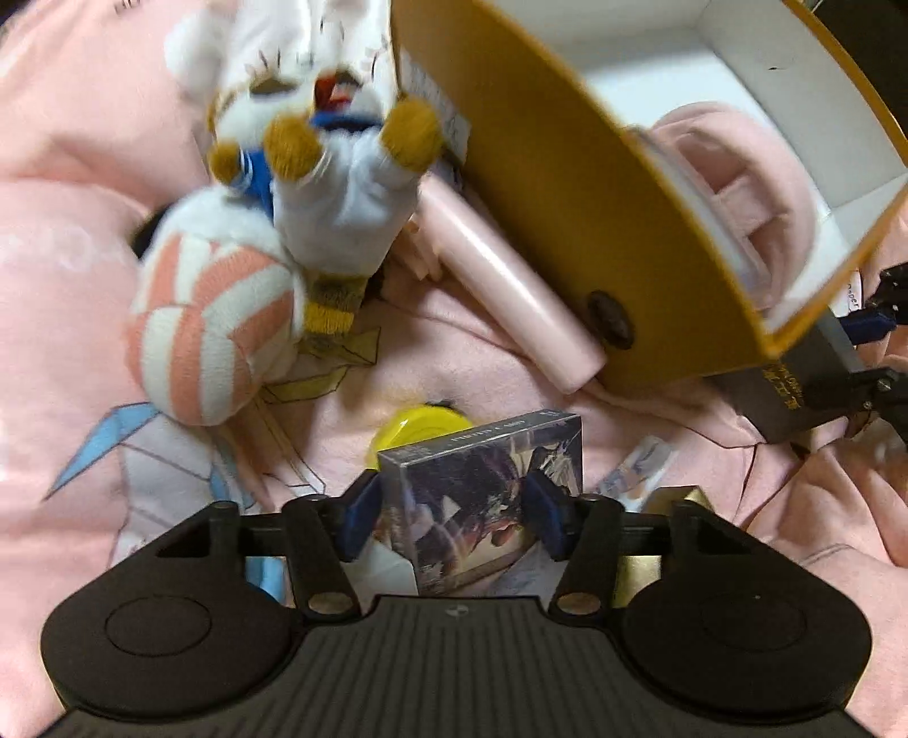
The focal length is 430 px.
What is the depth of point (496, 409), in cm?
18.6
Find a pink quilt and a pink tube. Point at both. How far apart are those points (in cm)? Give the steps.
Pink quilt: pixel (99, 472), depth ≈ 8.8 cm
Pink tube: pixel (534, 316), depth ≈ 17.7 cm
Difference across the image ≈ 14.6 cm
Depth difference = 17.7 − 8.8 = 8.9 cm
Distance = √(difference across the image² + depth difference²) = √(14.6² + 8.9²) = 17.1 cm
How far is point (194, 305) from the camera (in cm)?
9.8
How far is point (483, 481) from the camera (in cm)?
14.3
